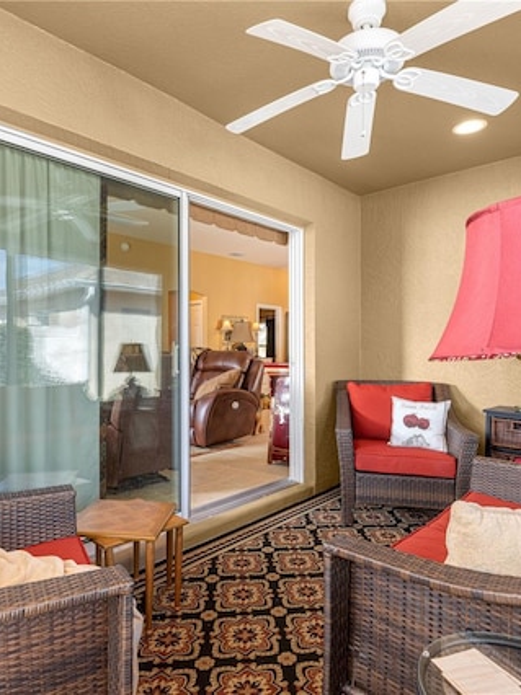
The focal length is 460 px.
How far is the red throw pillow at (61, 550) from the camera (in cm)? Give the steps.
Edge pixels: (23, 549), (91, 562)
Physical span ≈ 24.1 cm
Apparent span = sqrt((91 - 23)^2 + (562 - 549)^2) = 69 px
Distance from the camera = focal length * physical span / apparent span = 460 * 24.1 / 69 = 160.7 cm
